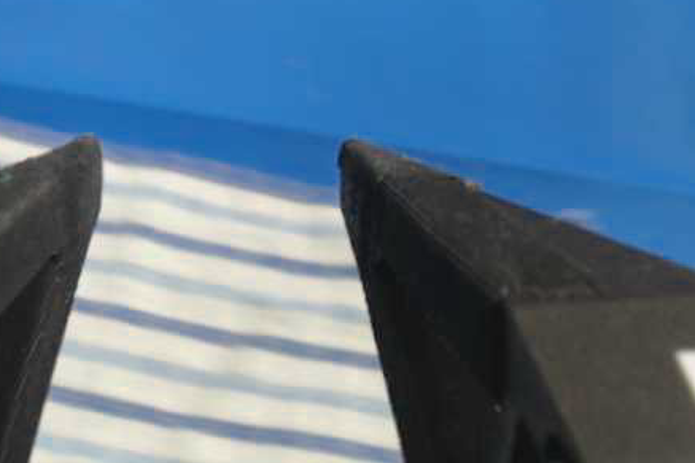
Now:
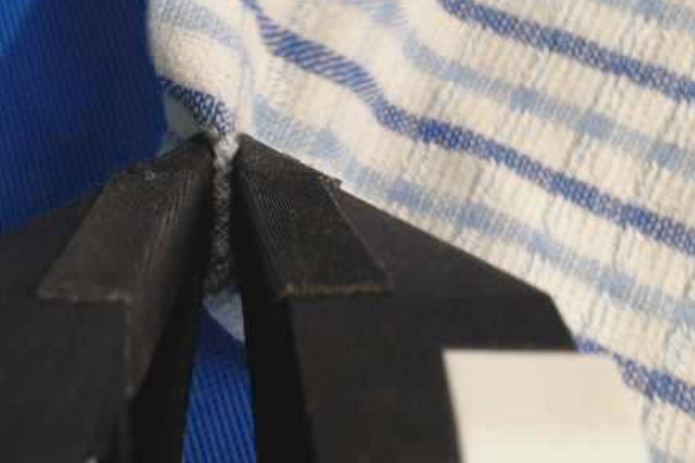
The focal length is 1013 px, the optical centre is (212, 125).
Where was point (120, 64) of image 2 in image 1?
out of view
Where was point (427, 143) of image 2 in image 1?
out of view
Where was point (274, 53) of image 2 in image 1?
out of view
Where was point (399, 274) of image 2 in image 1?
on the gripper
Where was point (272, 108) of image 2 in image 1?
out of view
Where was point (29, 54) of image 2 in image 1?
out of view
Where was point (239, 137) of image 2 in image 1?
moved
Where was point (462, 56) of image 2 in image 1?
out of view
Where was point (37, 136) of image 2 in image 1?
out of view
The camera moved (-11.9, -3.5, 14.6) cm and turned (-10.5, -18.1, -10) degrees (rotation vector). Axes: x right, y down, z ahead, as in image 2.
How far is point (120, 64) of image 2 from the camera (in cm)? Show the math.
Match in image 1: out of view, so can't triangulate
Depth by eye ≈ 19.5 cm
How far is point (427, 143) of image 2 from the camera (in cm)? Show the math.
Match in image 1: out of view, so can't triangulate
Depth by eye ≈ 18.1 cm
